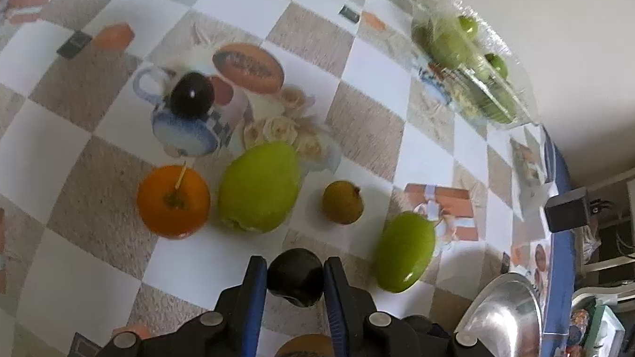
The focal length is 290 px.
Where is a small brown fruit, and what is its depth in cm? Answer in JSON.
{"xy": [342, 202], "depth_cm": 16.3}
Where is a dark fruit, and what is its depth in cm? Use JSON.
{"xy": [295, 272], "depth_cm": 11.9}
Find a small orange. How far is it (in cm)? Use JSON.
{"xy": [172, 204], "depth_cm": 11.9}
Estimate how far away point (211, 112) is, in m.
0.169
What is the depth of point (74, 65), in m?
0.140
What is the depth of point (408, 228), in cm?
16.5
